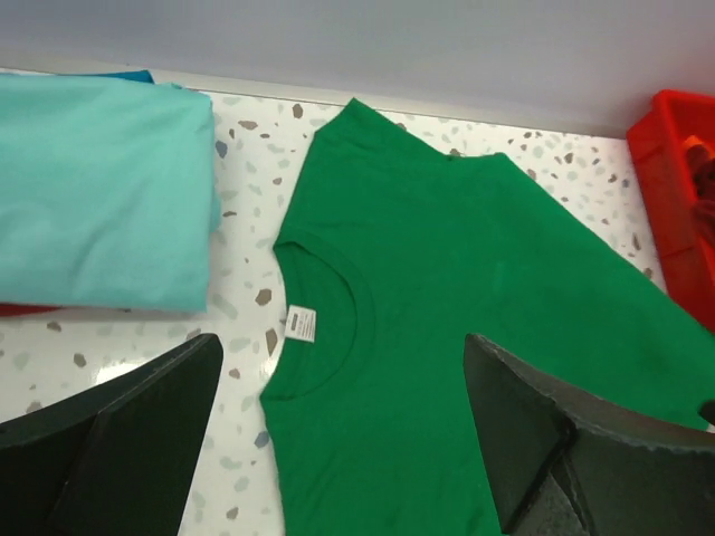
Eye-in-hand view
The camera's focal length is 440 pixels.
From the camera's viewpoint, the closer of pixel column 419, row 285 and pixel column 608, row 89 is pixel column 419, row 285.
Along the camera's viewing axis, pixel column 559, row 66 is 21.0 in out.
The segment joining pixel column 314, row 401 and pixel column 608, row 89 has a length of 21.8 in.
